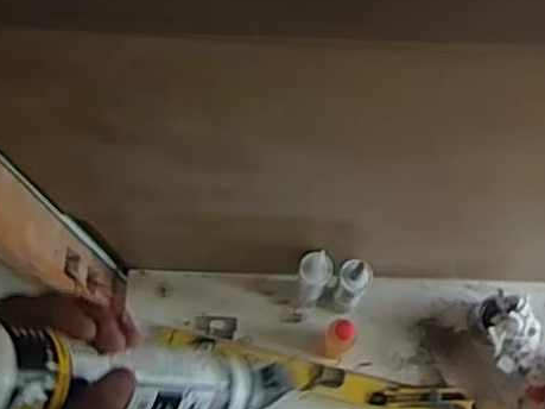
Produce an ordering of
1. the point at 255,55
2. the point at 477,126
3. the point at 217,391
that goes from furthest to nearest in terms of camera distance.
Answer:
the point at 477,126
the point at 255,55
the point at 217,391

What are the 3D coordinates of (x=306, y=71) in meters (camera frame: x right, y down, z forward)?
(0.032, -0.121, 0.667)

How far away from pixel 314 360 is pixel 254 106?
720 millimetres

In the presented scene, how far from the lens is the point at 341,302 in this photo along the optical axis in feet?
3.955

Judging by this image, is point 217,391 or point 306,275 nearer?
point 217,391

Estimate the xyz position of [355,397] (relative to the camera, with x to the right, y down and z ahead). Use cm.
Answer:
(13.8, 31.5, 124.6)

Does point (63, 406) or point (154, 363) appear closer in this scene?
point (63, 406)

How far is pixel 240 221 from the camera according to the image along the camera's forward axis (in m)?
1.096

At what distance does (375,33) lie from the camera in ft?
2.217

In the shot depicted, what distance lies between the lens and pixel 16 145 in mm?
753

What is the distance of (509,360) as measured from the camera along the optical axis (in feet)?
3.973

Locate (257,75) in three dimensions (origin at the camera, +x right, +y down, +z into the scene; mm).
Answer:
(-13, -113, 643)

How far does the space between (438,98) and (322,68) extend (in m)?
0.123

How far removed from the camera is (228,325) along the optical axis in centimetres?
127.5

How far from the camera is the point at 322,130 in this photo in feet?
2.282

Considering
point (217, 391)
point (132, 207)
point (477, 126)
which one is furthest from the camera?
point (132, 207)

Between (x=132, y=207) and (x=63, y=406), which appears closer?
(x=63, y=406)

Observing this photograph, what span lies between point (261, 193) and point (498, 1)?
1.080 feet

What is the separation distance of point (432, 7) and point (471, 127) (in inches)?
4.97

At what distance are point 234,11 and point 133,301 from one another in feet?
2.650

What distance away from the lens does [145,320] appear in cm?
132.2

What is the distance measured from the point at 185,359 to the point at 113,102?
0.272m

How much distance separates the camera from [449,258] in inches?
42.08
